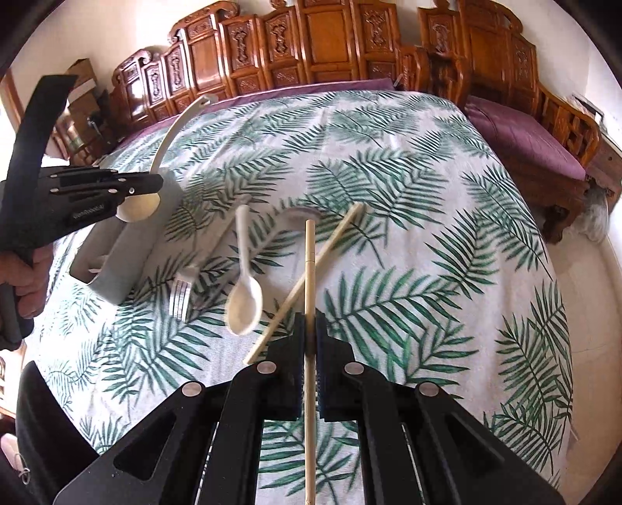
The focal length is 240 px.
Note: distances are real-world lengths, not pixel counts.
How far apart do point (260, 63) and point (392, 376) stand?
1.382m

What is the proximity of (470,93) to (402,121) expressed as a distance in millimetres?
361

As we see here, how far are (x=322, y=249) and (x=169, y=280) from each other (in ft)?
0.564

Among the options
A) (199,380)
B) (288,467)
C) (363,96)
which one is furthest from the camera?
(363,96)

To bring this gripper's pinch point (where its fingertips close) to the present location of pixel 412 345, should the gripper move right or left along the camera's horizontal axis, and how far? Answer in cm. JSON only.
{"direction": "right", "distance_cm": 7.7}

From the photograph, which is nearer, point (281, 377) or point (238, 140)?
point (281, 377)

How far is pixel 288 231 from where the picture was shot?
0.245m

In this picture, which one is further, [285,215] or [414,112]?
[414,112]

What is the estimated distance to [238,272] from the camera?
226 millimetres

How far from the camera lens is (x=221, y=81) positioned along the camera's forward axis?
3.282ft

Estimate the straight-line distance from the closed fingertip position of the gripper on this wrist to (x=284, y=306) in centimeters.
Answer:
7.1

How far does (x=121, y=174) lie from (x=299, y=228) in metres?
0.186

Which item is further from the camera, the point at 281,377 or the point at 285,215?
the point at 285,215

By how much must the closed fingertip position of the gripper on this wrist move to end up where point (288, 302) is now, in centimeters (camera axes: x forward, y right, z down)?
(6.9, -1.9, -0.3)

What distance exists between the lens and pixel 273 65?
90.9 cm

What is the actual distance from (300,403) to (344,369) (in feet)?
0.067

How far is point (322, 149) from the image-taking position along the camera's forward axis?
328mm

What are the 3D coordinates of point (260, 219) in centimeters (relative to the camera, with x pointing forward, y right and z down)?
(26.3, -5.5, -4.8)

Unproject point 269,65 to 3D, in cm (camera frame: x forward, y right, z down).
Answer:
(91.2, -20.7, -101.1)

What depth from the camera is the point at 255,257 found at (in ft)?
0.761

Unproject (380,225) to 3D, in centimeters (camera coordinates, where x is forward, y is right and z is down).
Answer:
(23.1, 7.0, -3.7)

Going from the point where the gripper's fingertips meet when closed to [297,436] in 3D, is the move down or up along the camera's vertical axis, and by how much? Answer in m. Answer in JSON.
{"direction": "down", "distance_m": 0.087}

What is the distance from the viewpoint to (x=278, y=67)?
0.912m

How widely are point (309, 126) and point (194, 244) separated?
29.1 cm

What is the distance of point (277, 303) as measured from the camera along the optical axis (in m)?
0.201

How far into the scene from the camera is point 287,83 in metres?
0.979

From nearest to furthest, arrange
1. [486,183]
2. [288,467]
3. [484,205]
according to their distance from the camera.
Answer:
[288,467]
[484,205]
[486,183]
